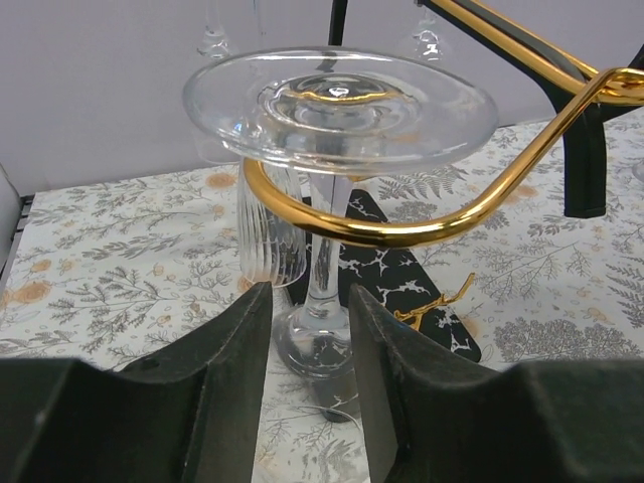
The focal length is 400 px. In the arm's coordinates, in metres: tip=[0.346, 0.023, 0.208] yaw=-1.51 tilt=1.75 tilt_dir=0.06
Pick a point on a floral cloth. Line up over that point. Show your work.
Floral cloth: at (126, 264)
Going straight down, the gripper lands at: (308, 480)
Offset right in the picture ≈ -0.200 m
Offset up in the picture ≈ 0.208 m
Picture right, in the arm's axes = (cos(yaw), sin(yaw)) = (cos(-1.51), sin(-1.51)) = (0.061, -0.998)
Picture up, in the arm's axes = (-sin(yaw), cos(yaw)) = (0.998, 0.061)
Move = offset right × picture right + offset up × picture up = -0.200 × (0.061, -0.998) + 0.208 × (0.998, 0.061) = (0.195, 0.212) m
New position = tip + move = (0.346, 0.023) + (0.195, 0.212) = (0.541, 0.235) m
Length of the move = √(0.195² + 0.212²) = 0.288 m
Lined up to begin with (within 0.02 m)? 0.288 ≥ 0.02, so no
